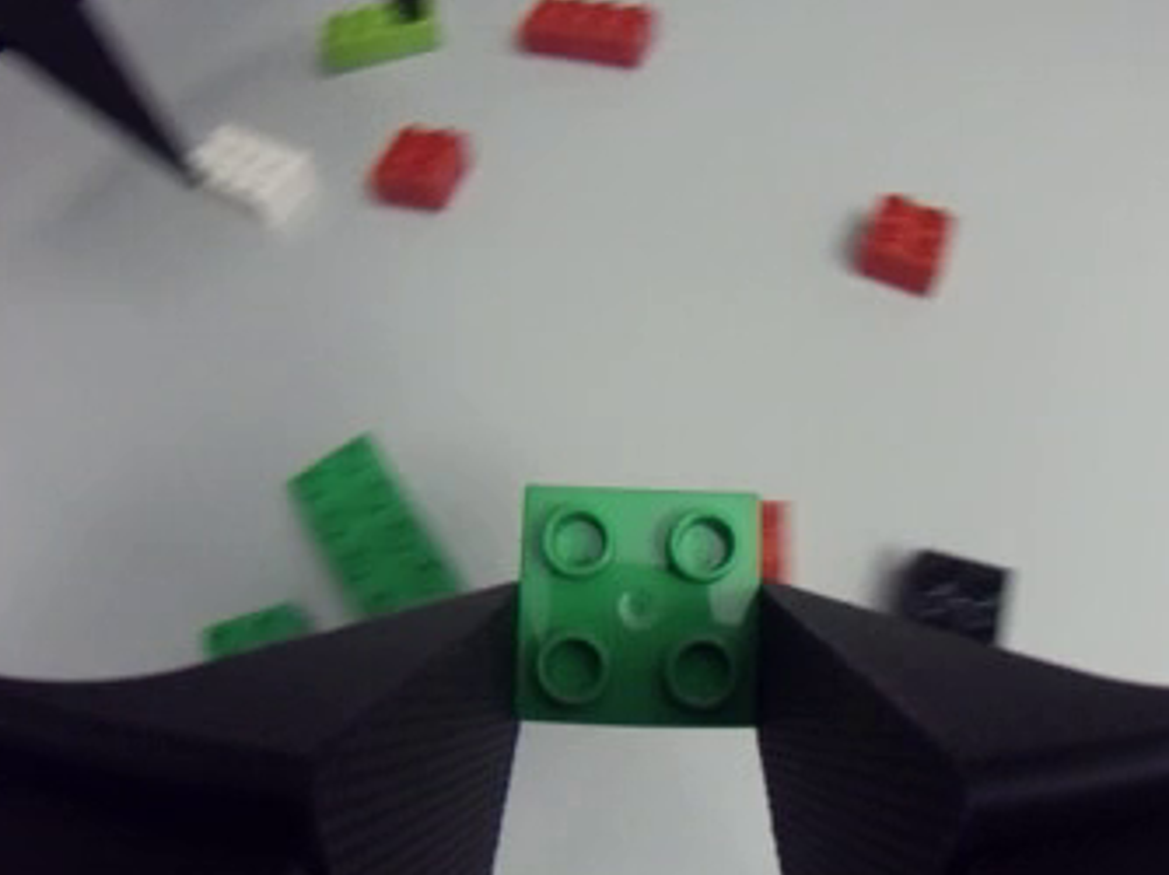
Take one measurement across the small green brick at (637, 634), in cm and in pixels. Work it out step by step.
True size ~ 3.2 cm
Endpoints: (633, 722), (644, 491)
Apparent size = sqrt((644 - 633)**2 + (722 - 491)**2) = 231 px
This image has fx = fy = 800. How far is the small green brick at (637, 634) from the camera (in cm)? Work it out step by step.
Depth = focal length * true size / apparent size = 800 * 3.2 / 231 = 11.1 cm
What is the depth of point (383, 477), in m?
0.235
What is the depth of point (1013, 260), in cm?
31.0
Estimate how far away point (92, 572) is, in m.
0.232
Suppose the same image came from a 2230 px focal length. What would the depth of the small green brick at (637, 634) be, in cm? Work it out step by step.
Depth = focal length * true size / apparent size = 2230 * 3.2 / 231 = 30.9 cm
